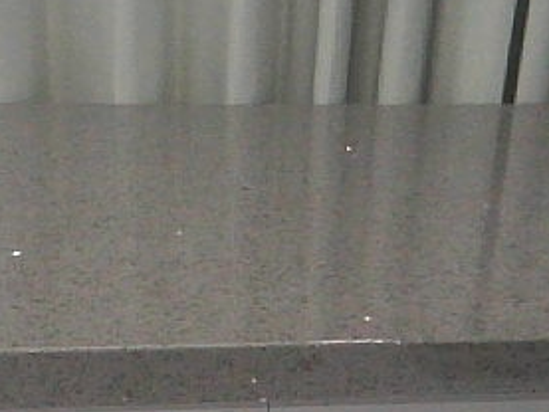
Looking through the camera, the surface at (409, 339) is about 597 mm away.
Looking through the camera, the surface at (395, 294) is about 661 mm away.
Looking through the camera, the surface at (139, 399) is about 582 mm away.
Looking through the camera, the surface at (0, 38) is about 1164 mm away.
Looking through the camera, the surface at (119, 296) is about 638 mm away.
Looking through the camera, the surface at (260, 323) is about 609 mm away.
